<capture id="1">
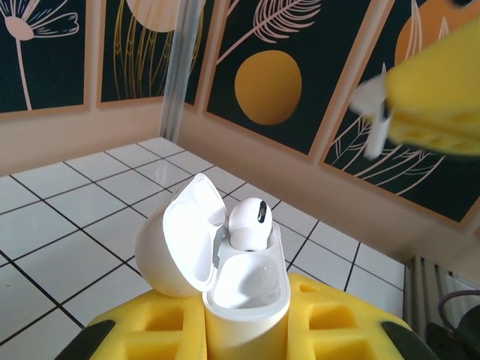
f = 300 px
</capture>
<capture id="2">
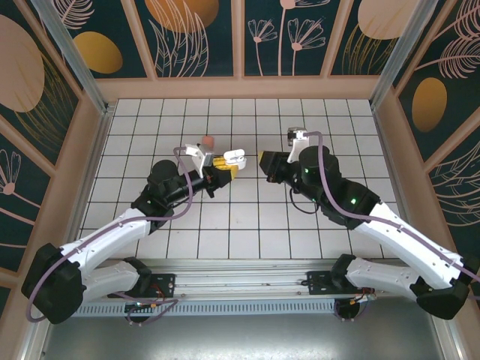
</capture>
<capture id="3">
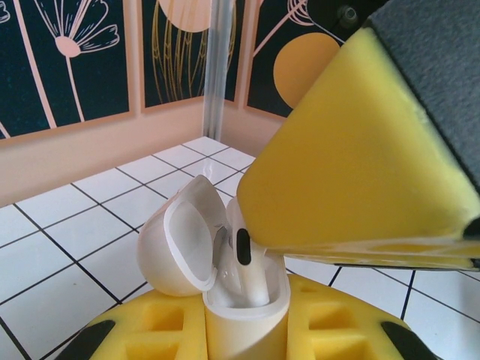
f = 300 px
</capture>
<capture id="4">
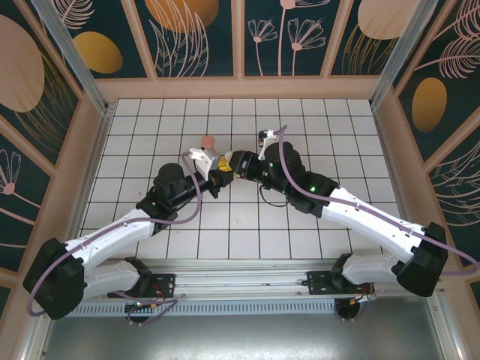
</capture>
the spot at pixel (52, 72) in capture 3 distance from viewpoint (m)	0.496
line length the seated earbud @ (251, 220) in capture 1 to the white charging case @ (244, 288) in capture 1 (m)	0.027
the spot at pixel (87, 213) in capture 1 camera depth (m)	0.503
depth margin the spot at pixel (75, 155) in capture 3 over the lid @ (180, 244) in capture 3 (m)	0.517
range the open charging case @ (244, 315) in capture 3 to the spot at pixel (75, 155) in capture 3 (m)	0.619
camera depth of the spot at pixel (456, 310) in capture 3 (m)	0.427
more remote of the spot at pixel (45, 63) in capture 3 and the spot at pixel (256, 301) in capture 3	spot at pixel (45, 63) in capture 3
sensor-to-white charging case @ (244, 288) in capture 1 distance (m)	0.075
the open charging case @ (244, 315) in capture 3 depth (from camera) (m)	0.063
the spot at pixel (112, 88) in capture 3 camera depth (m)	0.597
